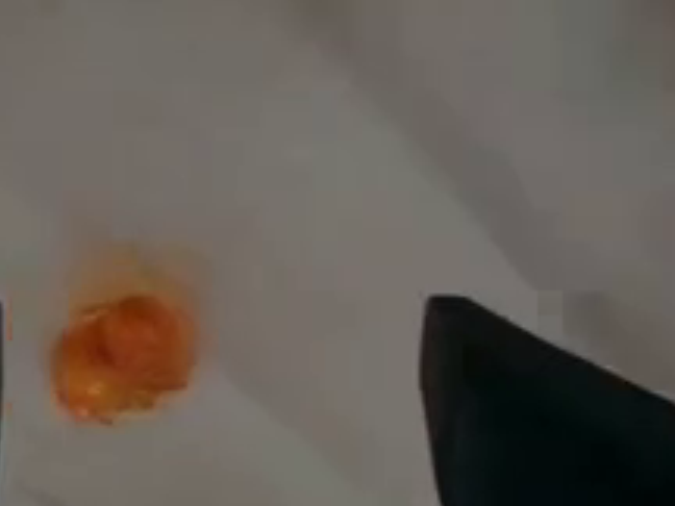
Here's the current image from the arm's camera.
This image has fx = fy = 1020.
1. need distance the spot at (x=76, y=501) to the spot at (x=126, y=476)
Report lengths in meters.
0.011 meters
2. Measure the straight-line distance from the spot at (x=660, y=238) to the spot at (x=557, y=329). Report lengths in meters.
0.021 meters
3. How far back from the lens is the spot at (x=557, y=329)? Report lengths in meters.
0.173 meters
4. Calculate the distance from the spot at (x=101, y=151) to the spot at (x=332, y=213). Report lengths in meters.
0.035 meters
5. please estimate depth for the spot at (x=660, y=238)
Report lengths in meters.
0.165 meters
6. In this image, is the spot at (x=76, y=501) over 0.074 meters away from the camera? Yes or no?
Yes
7. Identify whichever of the spot at (x=332, y=213) and the spot at (x=126, y=476) lies farther from the camera.
The spot at (x=126, y=476)
